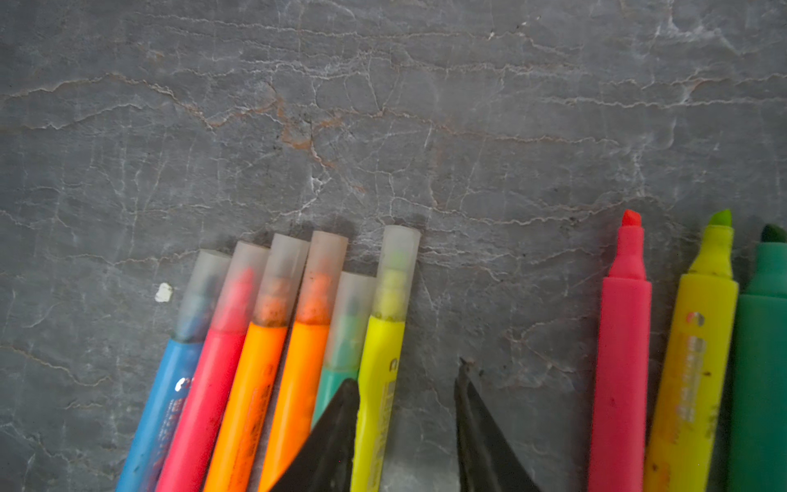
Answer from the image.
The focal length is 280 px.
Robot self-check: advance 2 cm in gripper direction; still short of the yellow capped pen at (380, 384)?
no

